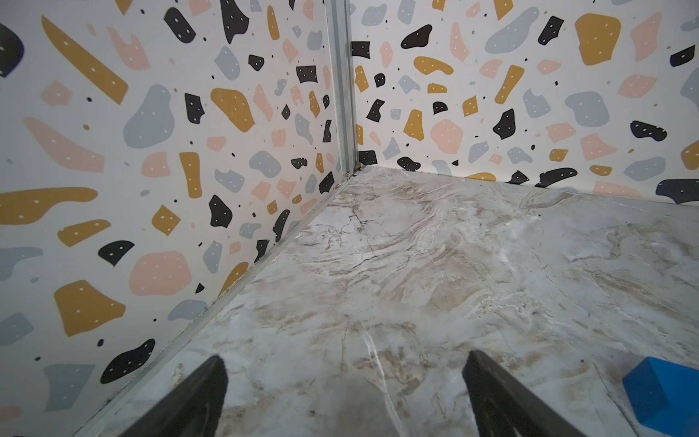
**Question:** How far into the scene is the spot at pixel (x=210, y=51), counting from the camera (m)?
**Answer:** ~0.283 meters

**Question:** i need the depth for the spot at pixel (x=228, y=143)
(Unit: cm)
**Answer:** ~32.1 centimeters

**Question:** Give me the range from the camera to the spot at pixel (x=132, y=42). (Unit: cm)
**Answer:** ~22.4 centimeters

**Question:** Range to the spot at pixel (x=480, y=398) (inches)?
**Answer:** ~3.3 inches

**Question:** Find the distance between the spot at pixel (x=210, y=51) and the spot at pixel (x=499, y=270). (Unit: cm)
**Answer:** ~40.1 centimeters

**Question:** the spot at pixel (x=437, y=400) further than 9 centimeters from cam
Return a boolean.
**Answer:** true

